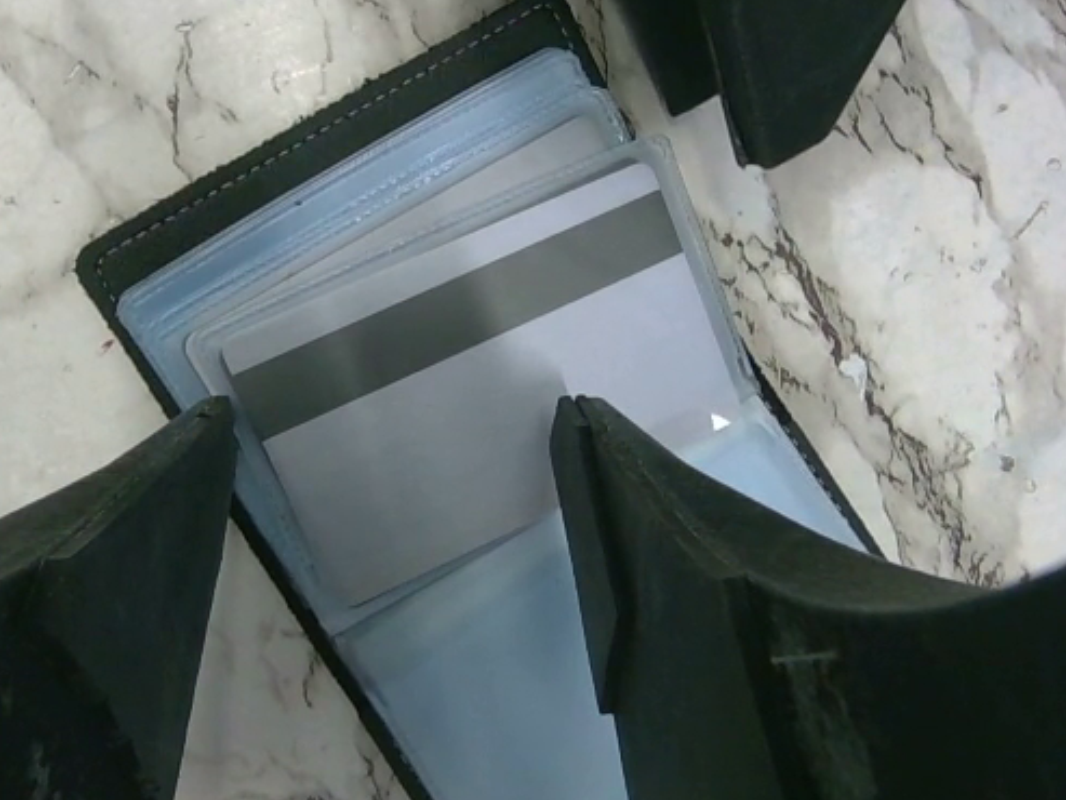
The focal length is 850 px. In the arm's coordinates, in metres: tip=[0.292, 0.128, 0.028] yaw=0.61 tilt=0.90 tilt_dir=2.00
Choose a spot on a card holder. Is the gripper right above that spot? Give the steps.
Card holder: at (269, 290)
Where the gripper would land: (401, 415)
Gap right in the picture ≈ -0.024 m
Gap up in the picture ≈ 0.024 m
Picture right, in the arm's axes = (cos(yaw), sin(yaw)) = (cos(0.61), sin(0.61)) = (0.820, 0.573)
Picture up, in the arm's axes = (-sin(yaw), cos(yaw)) = (-0.573, 0.820)
Move = gap right * picture right + gap up * picture up = -0.024 * (0.820, 0.573) + 0.024 * (-0.573, 0.820) = (-0.033, 0.006) m
New position = tip + move = (0.292, 0.128) + (-0.033, 0.006) = (0.259, 0.134) m
Distance to move = sqrt((-0.033)^2 + 0.006^2) = 0.034 m
Lined up (within 0.02 m)? 0.034 >= 0.02, so no
